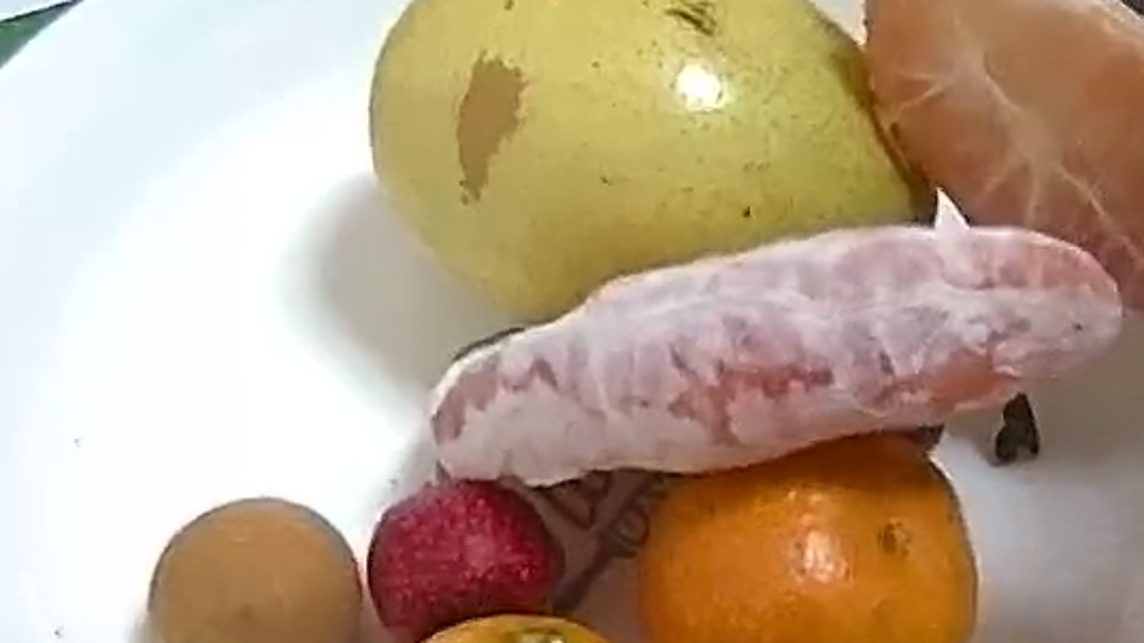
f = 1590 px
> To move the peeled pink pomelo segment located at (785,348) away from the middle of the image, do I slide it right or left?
right
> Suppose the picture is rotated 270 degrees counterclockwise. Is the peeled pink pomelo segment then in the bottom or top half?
bottom
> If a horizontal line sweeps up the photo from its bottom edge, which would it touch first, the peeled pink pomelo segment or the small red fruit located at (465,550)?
the small red fruit
